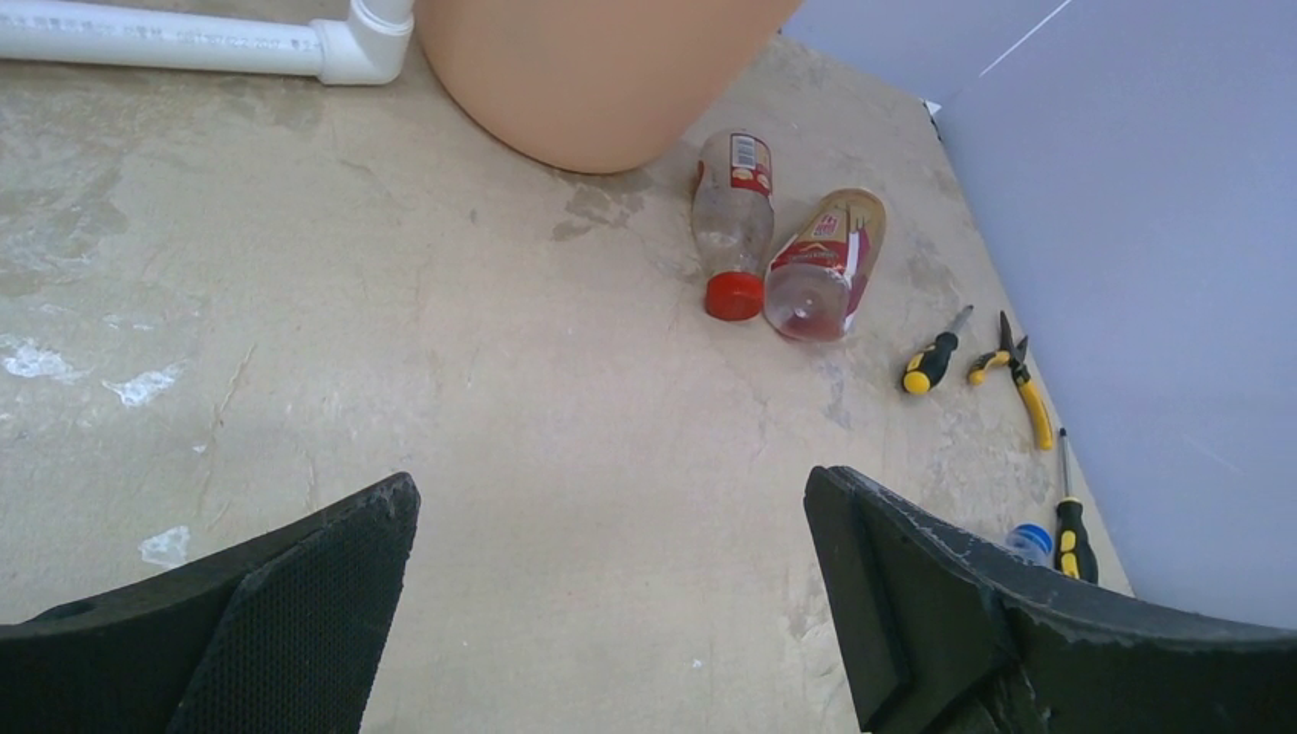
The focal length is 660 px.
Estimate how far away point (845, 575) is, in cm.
12.5
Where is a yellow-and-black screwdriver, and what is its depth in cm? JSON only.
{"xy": [926, 370], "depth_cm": 55.1}
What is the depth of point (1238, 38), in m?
0.643
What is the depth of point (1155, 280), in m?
0.686
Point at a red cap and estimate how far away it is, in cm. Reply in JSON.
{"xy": [736, 291], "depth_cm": 45.4}
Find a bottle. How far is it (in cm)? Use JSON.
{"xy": [731, 222], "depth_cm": 47.3}
